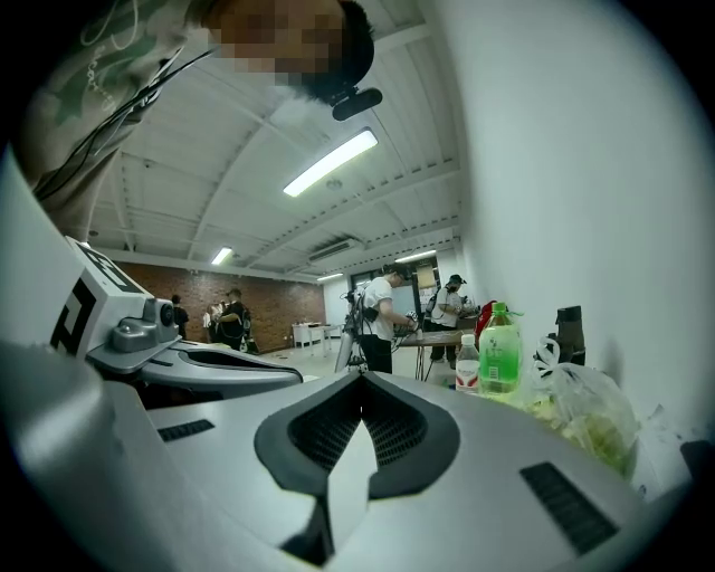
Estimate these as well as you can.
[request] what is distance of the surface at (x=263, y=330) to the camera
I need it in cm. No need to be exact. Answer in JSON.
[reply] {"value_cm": 448}
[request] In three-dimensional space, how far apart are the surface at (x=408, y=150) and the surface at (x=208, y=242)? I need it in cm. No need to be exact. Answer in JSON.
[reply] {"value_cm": 423}
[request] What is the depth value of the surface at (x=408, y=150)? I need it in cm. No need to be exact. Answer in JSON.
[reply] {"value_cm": 171}
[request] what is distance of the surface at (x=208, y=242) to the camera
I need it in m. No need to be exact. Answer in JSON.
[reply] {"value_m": 2.92}
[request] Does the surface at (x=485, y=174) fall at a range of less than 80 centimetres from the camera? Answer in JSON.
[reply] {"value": false}
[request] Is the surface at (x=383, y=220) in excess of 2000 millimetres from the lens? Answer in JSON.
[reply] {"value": true}
